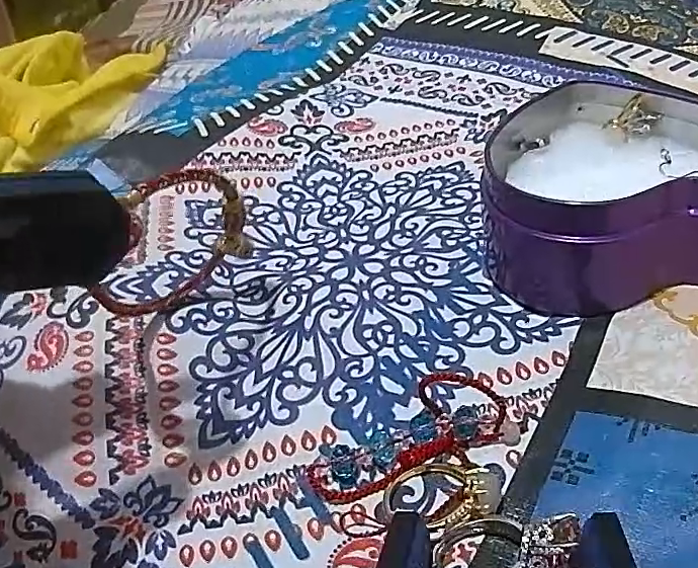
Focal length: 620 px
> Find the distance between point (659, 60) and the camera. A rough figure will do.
0.27 m
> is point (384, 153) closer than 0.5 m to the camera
yes
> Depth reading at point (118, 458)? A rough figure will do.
0.15 m
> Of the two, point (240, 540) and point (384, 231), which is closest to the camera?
point (240, 540)
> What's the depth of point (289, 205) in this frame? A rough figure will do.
0.23 m
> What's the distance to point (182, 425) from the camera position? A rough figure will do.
0.16 m
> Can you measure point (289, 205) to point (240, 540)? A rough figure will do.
0.13 m
